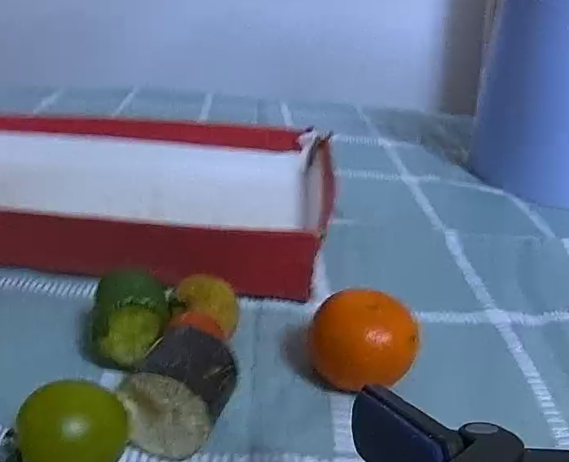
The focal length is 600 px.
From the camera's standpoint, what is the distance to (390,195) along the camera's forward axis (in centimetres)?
43.8

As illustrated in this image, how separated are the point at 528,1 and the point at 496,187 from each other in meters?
0.155

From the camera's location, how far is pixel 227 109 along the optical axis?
2.150 feet

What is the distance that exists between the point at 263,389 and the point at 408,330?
5.9cm

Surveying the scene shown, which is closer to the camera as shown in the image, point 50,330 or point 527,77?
point 50,330

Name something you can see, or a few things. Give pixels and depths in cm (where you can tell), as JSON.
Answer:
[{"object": "yellow fruit", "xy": [209, 302], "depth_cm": 23.6}, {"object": "blue paper roll", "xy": [556, 70], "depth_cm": 44.0}, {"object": "red box", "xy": [59, 200]}, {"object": "green tomato", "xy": [71, 433], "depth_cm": 15.7}, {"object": "orange", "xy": [364, 339], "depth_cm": 22.0}]

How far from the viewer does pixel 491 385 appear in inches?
9.48

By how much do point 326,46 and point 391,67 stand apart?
12.8 cm

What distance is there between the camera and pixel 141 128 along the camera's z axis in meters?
0.442

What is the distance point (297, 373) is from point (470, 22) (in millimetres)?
980

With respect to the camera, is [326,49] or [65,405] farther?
[326,49]

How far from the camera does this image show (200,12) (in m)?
1.141

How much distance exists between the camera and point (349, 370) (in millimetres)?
221

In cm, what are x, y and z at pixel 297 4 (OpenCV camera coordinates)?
(3.6, -42.4, 110.0)

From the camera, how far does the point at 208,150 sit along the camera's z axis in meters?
0.443

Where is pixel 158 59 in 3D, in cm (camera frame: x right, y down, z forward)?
(-24.7, -35.2, 119.2)

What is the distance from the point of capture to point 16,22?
1.218m

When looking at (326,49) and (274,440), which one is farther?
(326,49)
